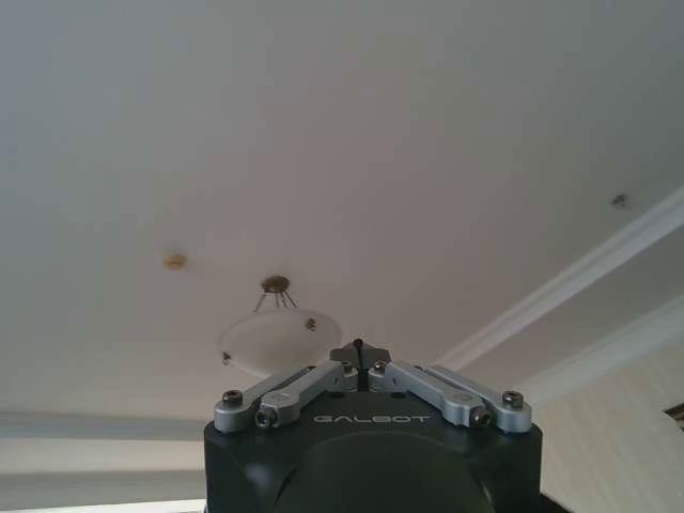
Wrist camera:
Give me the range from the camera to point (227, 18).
Its depth is about 109.4 cm.

